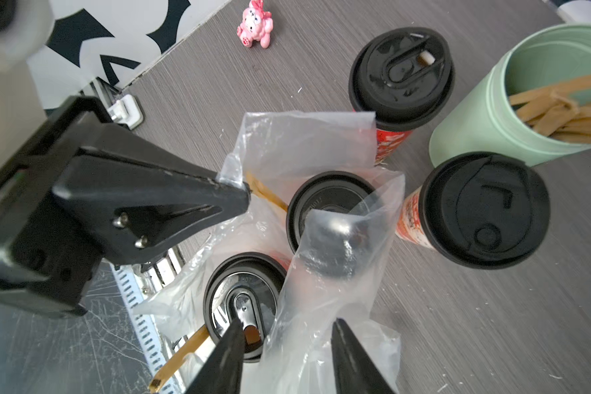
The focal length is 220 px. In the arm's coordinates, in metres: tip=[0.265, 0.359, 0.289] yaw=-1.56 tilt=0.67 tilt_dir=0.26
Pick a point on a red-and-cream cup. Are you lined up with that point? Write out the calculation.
Red-and-cream cup: at (486, 211)
Where the gripper would land if lowered straight down: (325, 267)
Error right in the image ~ 0.129 m
Error up in the image ~ 0.057 m
Image right, in the arm's axes = (cos(yaw), sin(yaw)) = (cos(-1.56), sin(-1.56)) = (0.011, -1.000)
Image up, in the arm's axes = (-sin(yaw), cos(yaw)) = (1.000, 0.011)
Move = error right * image right + error up * image up = 0.129 * (0.011, -1.000) + 0.057 * (1.000, 0.011) = (0.058, -0.128) m
New position = tip + move = (0.265, 0.359) + (0.058, -0.128) = (0.323, 0.231) m
Length of the move = sqrt(0.058**2 + (-0.128)**2) = 0.141 m
Lined up (within 0.02 m)? 0.141 >= 0.02, so no
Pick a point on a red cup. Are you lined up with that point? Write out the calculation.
Red cup: at (400, 75)
Where the gripper would land if lowered straight down: (325, 267)
Error right in the image ~ 0.077 m
Error up in the image ~ 0.167 m
Image right, in the arm's axes = (cos(yaw), sin(yaw)) = (cos(-1.56), sin(-1.56)) = (0.011, -1.000)
Image up, in the arm's axes = (-sin(yaw), cos(yaw)) = (1.000, 0.011)
Move = error right * image right + error up * image up = 0.077 * (0.011, -1.000) + 0.167 * (1.000, 0.011) = (0.168, -0.075) m
New position = tip + move = (0.265, 0.359) + (0.168, -0.075) = (0.433, 0.284) m
Length of the move = sqrt(0.168**2 + (-0.075)**2) = 0.184 m
Lined up (within 0.02 m)? 0.184 >= 0.02, so no
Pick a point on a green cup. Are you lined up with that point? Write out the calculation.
Green cup: at (475, 128)
Where the gripper would land if lowered straight down: (325, 267)
Error right in the image ~ 0.166 m
Error up in the image ~ 0.146 m
Image right, in the arm's axes = (cos(yaw), sin(yaw)) = (cos(-1.56), sin(-1.56)) = (0.011, -1.000)
Image up, in the arm's axes = (-sin(yaw), cos(yaw)) = (1.000, 0.011)
Move = error right * image right + error up * image up = 0.166 * (0.011, -1.000) + 0.146 * (1.000, 0.011) = (0.148, -0.164) m
New position = tip + move = (0.265, 0.359) + (0.148, -0.164) = (0.413, 0.195) m
Length of the move = sqrt(0.148**2 + (-0.164)**2) = 0.221 m
Lined up (within 0.02 m)? 0.221 >= 0.02, so no
